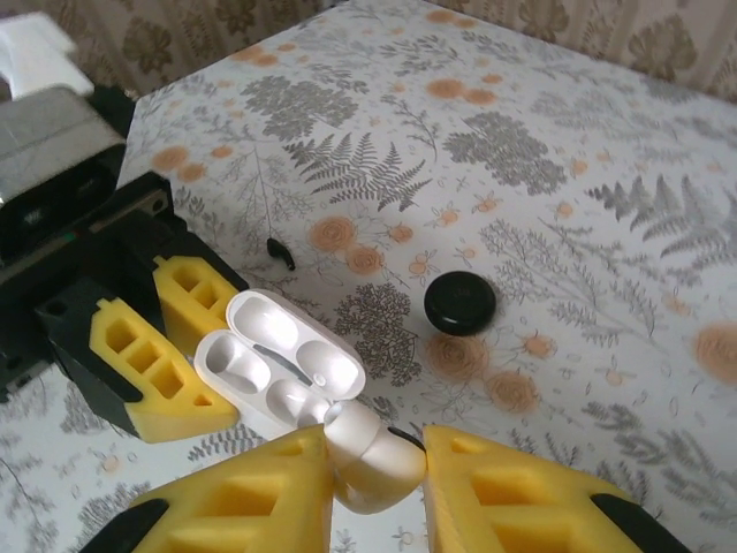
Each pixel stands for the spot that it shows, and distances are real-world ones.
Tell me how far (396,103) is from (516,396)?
34.4 cm

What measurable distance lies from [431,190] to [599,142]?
17.0 centimetres

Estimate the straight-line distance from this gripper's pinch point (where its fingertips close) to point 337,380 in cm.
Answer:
8.2

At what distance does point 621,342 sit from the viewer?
0.295 meters

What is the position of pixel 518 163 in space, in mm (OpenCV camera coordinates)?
(135, -104, 412)

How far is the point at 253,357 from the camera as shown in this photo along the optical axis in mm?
173

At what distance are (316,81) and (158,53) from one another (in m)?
0.252

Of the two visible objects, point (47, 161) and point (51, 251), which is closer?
point (47, 161)

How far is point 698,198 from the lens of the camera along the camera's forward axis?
0.365 metres

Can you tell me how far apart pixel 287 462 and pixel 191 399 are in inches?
4.08

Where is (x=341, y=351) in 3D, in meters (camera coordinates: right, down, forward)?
(-0.012, 0.029, 0.170)

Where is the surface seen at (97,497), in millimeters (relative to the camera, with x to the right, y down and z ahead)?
(-164, 132, 265)

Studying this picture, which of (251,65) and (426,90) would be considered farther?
(251,65)

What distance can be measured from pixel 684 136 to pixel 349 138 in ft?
1.041

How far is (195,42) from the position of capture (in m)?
0.638

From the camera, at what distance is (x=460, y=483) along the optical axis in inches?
2.66

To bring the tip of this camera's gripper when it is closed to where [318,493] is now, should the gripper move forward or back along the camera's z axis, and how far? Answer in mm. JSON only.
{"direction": "back", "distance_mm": 23}

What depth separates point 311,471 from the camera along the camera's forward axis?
0.072 meters

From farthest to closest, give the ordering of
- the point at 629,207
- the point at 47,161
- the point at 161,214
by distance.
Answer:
the point at 629,207
the point at 161,214
the point at 47,161

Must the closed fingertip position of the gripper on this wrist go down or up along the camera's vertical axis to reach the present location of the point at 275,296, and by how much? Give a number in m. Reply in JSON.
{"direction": "up", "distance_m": 0.028}

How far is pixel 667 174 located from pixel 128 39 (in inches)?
25.31

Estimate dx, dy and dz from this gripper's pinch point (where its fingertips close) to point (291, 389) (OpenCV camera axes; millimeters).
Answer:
(-32, 9, 81)

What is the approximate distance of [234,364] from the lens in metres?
0.173

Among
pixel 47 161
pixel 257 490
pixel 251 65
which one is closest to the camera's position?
pixel 257 490

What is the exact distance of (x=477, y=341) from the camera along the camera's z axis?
305 millimetres

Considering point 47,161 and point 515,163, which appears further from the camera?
point 515,163

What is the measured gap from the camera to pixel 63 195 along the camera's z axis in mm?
133
